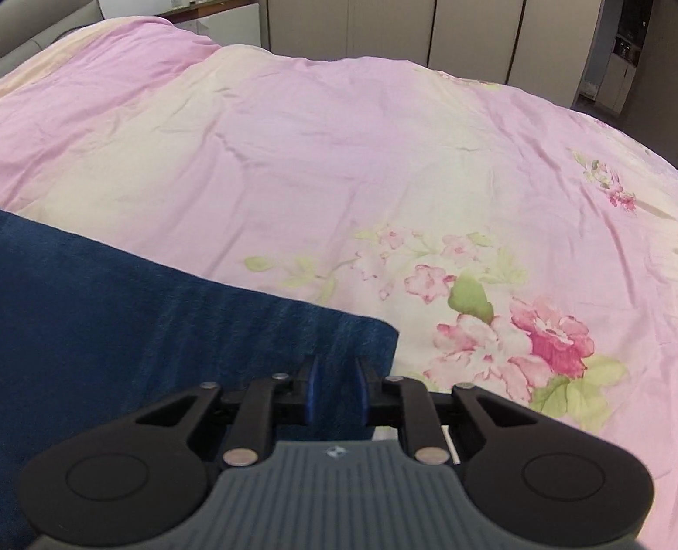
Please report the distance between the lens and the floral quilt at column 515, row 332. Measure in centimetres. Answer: 21 centimeters
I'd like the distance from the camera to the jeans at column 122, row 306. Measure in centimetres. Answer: 18 centimeters
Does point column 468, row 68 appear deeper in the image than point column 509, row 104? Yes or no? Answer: yes
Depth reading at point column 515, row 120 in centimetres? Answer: 43 centimeters
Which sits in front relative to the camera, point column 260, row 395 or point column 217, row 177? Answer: point column 260, row 395
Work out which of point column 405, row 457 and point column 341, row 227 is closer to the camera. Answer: point column 405, row 457
